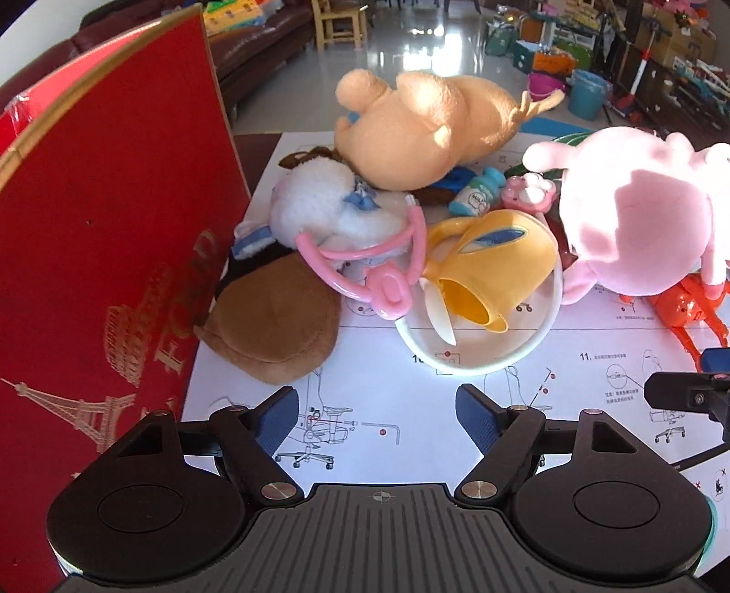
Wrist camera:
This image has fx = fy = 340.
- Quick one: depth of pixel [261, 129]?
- Looking through the camera, pixel [261, 129] is about 129.9 centimeters away.
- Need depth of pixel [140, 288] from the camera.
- The camera is separated from pixel [140, 288] by 16.7 centimeters.
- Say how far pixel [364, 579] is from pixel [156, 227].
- A straight line from pixel [364, 579] to pixel [156, 227] would be 21.4 centimeters long.
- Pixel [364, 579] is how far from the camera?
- From where the picture was taken, pixel [364, 579] is about 3.9 centimeters away.
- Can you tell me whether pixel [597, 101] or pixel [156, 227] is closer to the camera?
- Depth-wise, of pixel [597, 101] and pixel [156, 227], the nearer is pixel [156, 227].
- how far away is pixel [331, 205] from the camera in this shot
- Looking through the camera, pixel [331, 205] is about 24.3 centimeters away.
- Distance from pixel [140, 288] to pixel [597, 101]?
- Between pixel [597, 101] and pixel [140, 288], the distance is 201.2 centimeters.
